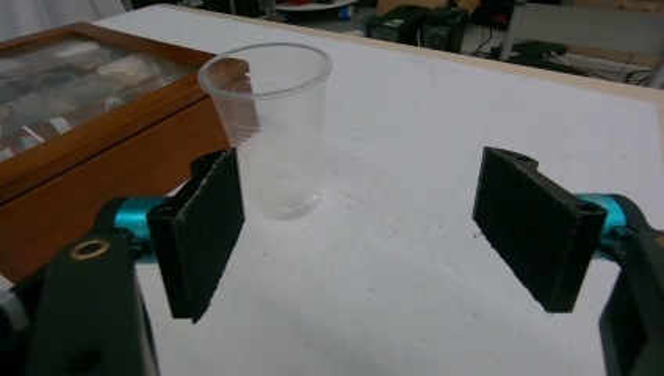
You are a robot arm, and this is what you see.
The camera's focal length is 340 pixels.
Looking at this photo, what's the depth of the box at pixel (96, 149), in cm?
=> 19.3
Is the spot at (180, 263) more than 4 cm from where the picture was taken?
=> yes
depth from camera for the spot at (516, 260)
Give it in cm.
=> 9.2
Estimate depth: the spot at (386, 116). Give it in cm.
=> 31.8
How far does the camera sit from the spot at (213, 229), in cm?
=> 8.7
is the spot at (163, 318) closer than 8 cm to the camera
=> no
